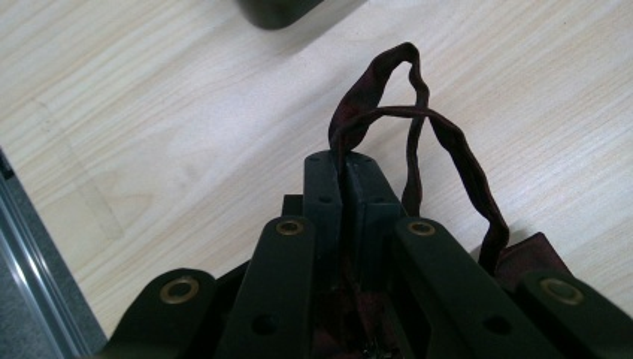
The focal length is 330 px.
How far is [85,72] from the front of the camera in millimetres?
172

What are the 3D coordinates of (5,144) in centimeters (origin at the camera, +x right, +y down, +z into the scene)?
(-16.9, -1.9, 17.5)

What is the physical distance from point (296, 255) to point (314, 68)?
0.116m

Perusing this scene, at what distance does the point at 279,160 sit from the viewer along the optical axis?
15.9 cm

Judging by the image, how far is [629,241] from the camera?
0.143 m

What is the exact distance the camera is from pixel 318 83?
15.9cm

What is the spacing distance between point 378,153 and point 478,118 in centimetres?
4.9

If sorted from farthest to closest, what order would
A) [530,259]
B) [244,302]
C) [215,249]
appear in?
[215,249], [530,259], [244,302]

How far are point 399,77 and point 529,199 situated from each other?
0.270ft

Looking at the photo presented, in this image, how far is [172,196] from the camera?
16.4 cm

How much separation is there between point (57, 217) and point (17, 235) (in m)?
0.916

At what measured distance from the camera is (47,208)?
6.72 inches

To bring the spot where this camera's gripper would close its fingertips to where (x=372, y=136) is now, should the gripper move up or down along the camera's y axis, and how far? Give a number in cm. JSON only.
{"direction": "up", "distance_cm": 2.8}

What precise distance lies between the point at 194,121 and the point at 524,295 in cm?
15.3

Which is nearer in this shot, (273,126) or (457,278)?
(457,278)

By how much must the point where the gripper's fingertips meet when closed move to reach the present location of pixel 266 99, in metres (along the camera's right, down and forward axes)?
(-0.034, -0.047, 0.047)

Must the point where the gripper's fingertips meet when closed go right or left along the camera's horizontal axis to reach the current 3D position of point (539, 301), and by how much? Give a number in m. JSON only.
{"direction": "right", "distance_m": 0.030}

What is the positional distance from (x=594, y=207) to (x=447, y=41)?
10.1cm

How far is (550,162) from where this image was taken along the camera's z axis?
0.482ft

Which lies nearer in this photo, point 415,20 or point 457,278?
point 457,278

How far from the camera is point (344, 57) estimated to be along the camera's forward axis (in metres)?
0.158

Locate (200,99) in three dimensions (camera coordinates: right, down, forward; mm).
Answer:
(-59, -41, 164)

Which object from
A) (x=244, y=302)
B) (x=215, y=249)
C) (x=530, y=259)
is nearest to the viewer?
(x=244, y=302)

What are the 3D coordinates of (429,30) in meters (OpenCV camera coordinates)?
(0.054, -0.071, 0.155)

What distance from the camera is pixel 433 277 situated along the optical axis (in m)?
0.061

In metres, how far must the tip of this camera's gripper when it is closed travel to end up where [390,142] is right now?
0.054
